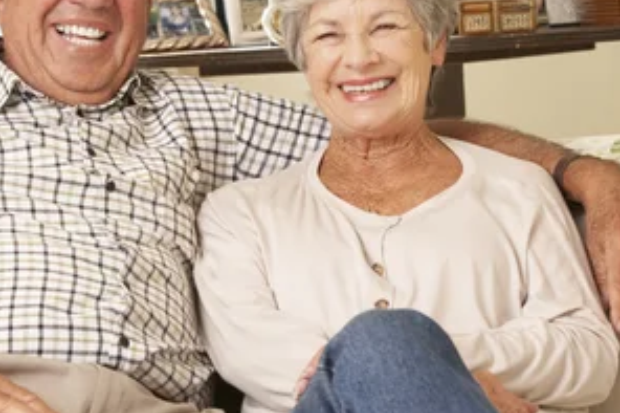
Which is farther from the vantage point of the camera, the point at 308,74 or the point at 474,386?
the point at 308,74

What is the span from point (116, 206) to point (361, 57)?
351mm

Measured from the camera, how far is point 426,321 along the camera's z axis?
169cm

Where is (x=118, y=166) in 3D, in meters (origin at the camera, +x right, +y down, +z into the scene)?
(-0.24, -0.05, 2.09)

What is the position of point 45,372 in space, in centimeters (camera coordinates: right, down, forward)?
(-30, 19, 187)

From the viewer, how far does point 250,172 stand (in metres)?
2.24

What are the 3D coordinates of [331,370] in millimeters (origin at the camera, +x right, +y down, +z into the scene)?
(23, 168, 1733)

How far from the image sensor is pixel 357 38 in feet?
6.63

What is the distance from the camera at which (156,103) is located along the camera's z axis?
2.22 m

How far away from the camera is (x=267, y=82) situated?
16.3ft

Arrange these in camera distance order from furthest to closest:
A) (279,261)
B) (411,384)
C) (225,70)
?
(225,70) > (279,261) > (411,384)

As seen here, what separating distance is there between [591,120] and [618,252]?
9.33ft

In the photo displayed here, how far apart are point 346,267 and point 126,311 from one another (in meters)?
0.26

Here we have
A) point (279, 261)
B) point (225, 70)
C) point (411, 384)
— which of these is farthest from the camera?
point (225, 70)

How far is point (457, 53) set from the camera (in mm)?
2796

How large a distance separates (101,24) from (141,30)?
0.07 meters

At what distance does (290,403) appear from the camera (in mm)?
1906

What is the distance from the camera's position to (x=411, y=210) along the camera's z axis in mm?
2011

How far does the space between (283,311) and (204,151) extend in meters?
0.35

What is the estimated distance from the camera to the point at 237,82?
4.88 metres

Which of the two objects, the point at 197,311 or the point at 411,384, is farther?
the point at 197,311

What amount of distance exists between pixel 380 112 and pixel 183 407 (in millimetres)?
428
